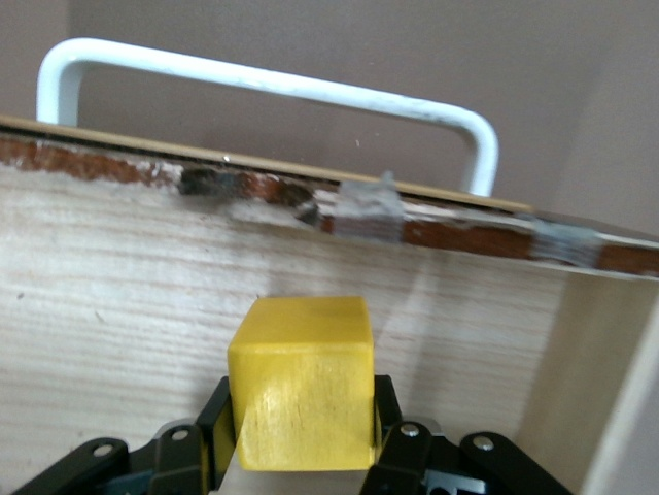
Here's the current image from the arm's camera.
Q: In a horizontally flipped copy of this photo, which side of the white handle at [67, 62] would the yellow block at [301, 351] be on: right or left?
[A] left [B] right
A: A
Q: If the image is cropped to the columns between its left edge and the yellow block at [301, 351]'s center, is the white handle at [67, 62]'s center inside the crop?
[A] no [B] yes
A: B
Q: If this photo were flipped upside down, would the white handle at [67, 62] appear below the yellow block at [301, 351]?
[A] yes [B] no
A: A
